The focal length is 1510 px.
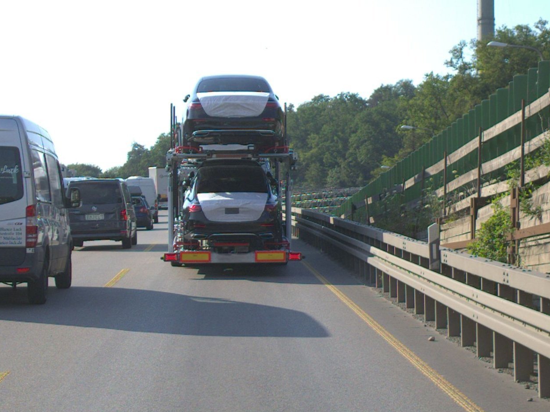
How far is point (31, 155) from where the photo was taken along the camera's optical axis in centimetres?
1964

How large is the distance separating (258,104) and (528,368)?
1484 centimetres

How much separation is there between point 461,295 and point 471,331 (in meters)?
0.45

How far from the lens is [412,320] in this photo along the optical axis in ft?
62.2

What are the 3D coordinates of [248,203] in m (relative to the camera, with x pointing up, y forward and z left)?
(0.04, 26.97, 0.47)

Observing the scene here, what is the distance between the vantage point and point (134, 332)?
17.2m

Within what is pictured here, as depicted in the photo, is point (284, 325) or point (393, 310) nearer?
point (284, 325)

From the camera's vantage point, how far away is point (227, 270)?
29591 millimetres

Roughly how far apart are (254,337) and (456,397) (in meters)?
5.07

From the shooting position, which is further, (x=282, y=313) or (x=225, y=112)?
(x=225, y=112)

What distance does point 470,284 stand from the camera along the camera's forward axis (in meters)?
15.5

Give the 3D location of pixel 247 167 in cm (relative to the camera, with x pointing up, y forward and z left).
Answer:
(74, 2949, 54)

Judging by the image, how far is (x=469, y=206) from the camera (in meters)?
23.4

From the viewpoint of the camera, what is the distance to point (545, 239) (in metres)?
16.5

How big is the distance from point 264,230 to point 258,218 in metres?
0.26

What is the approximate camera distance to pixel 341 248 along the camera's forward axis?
119 feet

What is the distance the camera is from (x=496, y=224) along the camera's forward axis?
18.5m

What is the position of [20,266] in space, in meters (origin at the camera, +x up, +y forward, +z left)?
(-0.78, 19.48, 3.29)

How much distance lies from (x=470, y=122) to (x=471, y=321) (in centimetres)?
863

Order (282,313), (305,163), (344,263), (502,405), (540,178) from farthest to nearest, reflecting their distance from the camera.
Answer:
(344,263), (305,163), (282,313), (540,178), (502,405)

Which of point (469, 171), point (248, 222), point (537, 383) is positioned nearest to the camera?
point (537, 383)

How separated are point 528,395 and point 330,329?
19.0 feet

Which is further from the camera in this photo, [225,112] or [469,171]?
[225,112]
